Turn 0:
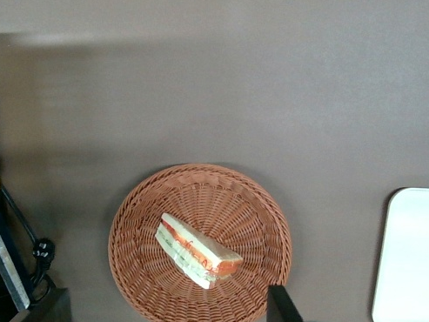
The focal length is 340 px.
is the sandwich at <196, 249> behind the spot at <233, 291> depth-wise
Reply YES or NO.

NO.

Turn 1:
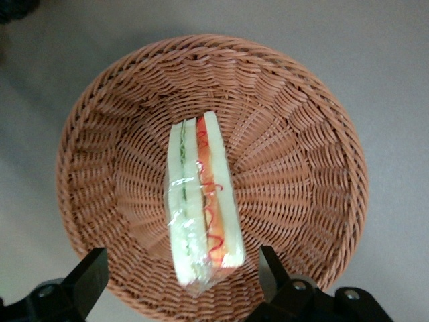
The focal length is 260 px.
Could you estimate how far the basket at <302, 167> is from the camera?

~26.3cm.

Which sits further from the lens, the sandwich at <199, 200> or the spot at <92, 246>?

The spot at <92, 246>.

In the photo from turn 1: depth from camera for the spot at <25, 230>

~34.2cm.

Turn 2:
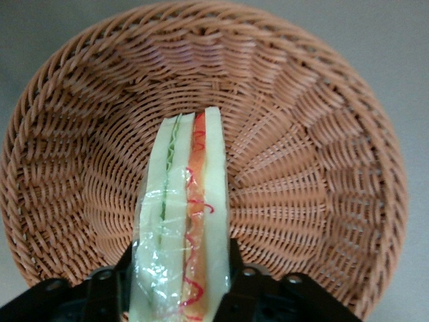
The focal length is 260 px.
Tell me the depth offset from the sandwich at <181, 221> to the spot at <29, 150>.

~4.9cm.

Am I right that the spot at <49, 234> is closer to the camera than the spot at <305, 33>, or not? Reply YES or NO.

NO.

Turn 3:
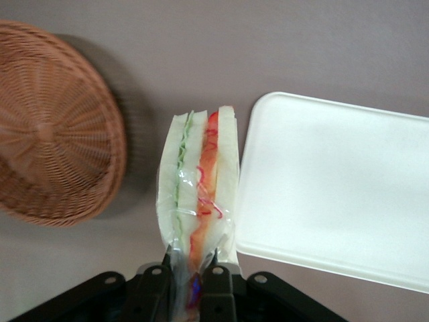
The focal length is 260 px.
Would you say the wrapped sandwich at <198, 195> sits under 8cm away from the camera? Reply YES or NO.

NO.

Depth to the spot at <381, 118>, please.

~34.4cm.

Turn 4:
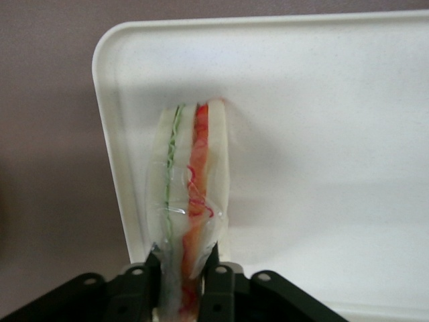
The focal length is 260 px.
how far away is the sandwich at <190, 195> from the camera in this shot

~13.1cm.

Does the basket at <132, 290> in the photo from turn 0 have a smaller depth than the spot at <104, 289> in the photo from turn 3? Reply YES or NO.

NO.

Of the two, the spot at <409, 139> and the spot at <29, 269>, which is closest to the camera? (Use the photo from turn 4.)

The spot at <409, 139>.

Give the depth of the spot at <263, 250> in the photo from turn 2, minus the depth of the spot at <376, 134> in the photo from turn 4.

3.8cm.

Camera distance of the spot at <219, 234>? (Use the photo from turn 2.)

~14.2cm.

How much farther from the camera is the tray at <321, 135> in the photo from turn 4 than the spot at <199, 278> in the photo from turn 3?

7.5cm.

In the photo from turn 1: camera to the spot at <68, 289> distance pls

~10.8cm.

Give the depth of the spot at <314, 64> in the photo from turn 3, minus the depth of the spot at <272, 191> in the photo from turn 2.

12.0cm.

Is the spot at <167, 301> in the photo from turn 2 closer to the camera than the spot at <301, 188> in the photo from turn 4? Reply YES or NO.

YES.

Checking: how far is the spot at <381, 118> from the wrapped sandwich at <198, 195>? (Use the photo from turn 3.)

~32.1cm.

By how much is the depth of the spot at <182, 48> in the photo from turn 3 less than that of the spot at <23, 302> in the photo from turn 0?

18.4cm.

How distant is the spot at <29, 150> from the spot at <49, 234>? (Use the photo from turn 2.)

~7.4cm.

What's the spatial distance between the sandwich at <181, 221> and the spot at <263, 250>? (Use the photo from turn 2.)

~11.4cm.

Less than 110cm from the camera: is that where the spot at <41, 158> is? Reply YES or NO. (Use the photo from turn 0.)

YES.

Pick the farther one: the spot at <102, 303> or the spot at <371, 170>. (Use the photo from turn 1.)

The spot at <102, 303>.

